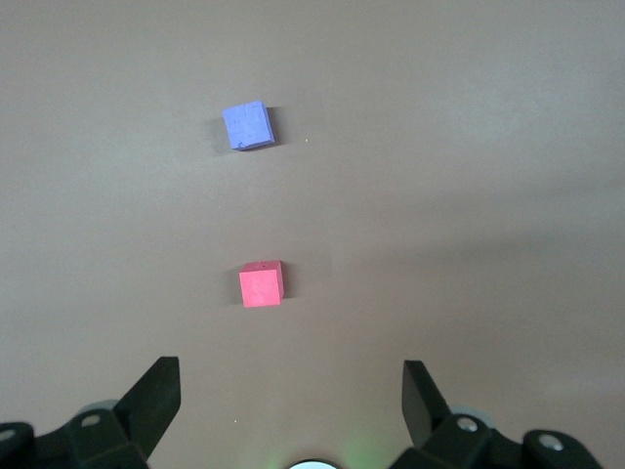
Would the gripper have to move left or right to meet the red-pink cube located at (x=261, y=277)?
Left
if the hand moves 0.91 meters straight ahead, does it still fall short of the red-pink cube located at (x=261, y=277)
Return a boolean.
False
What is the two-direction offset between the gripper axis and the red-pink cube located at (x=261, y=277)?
0.077 meters to the left; 0.039 meters down
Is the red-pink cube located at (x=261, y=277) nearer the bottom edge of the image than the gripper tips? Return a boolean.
False
